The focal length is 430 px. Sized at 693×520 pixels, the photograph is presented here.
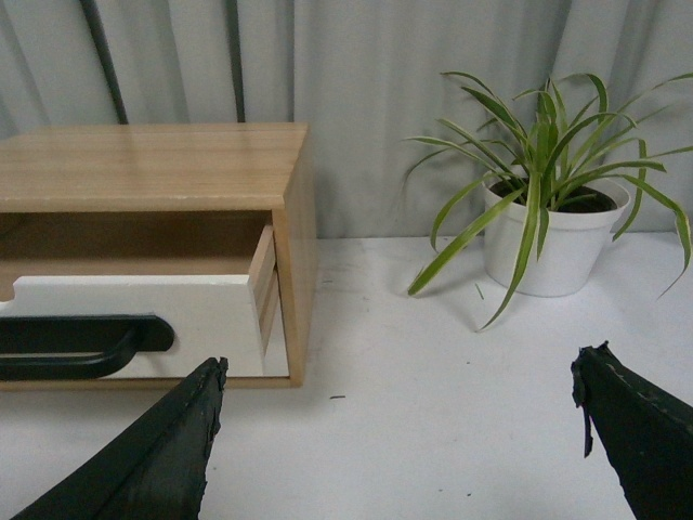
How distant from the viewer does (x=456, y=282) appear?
608 mm

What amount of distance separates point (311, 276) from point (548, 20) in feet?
1.472

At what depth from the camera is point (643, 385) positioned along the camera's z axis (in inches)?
3.27

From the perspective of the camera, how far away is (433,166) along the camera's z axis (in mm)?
643

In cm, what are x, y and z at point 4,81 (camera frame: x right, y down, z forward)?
(-45.0, -24.1, 56.2)

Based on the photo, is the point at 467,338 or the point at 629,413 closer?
the point at 629,413

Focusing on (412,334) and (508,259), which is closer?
(412,334)

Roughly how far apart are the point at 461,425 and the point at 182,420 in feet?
1.209

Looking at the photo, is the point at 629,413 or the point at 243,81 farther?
the point at 243,81

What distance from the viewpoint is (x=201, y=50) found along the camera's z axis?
1.766 ft

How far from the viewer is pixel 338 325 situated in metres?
0.529

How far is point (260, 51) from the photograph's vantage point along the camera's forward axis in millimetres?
544

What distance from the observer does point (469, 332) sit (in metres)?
0.515

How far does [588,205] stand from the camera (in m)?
0.570

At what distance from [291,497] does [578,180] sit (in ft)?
1.576

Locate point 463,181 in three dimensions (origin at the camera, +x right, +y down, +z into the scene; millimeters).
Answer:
(178, -127, 655)
